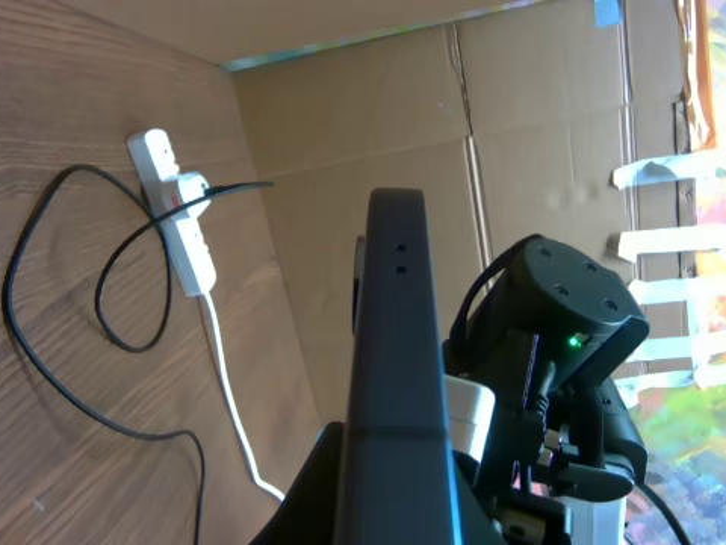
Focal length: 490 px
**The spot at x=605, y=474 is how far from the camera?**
Approx. 0.262 meters.

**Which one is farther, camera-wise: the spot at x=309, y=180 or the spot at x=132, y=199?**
The spot at x=309, y=180.

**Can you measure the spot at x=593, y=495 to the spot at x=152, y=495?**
Approx. 0.412 meters.

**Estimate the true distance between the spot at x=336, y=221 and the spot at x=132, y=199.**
Approx. 0.536 meters.

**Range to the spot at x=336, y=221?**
Approx. 1.045 meters.

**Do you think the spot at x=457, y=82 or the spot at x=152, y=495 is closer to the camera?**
The spot at x=152, y=495.

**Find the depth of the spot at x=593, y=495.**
Approx. 0.269 meters.

